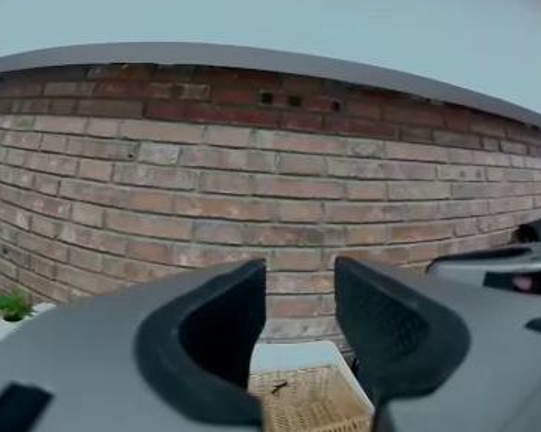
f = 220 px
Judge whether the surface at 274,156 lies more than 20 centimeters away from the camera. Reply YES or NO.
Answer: YES
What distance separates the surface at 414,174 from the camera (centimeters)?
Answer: 55.9 centimeters or so.
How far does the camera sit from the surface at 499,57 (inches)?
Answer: Its depth is about 15.5 inches.
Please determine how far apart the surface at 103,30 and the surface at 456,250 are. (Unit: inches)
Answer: Close to 44.7 inches.
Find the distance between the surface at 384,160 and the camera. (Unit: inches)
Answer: Around 21.7 inches.
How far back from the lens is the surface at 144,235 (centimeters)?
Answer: The depth is 53.3 centimeters.
